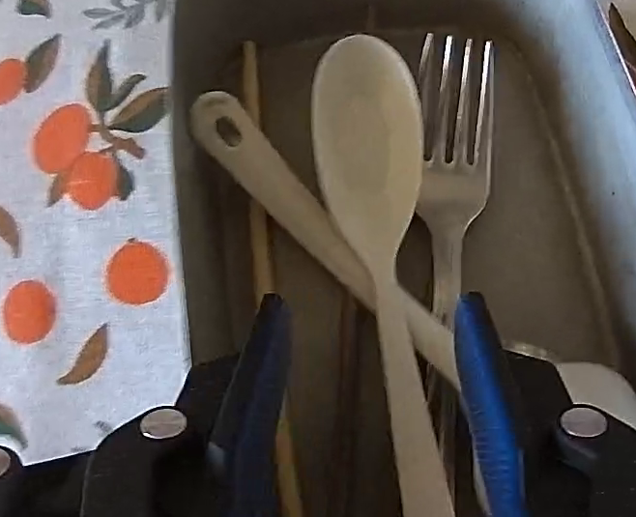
Q1. Where along the depth axis is the fork located at (454, 124), counting from the camera? No need to be exact. Say it as you would aloud.
A1. One hundred seventy-seven millimetres.

Q2. From this vantage point, how far off is the chopstick located at (260, 240)? No need to be exact. Say it as you would aloud.
A2. One hundred seventy-nine millimetres.

Q3. Camera-to-spoon located at (376, 182) range? No need to be exact. Say it as you would aloud.
A3. One hundred sixty-five millimetres.

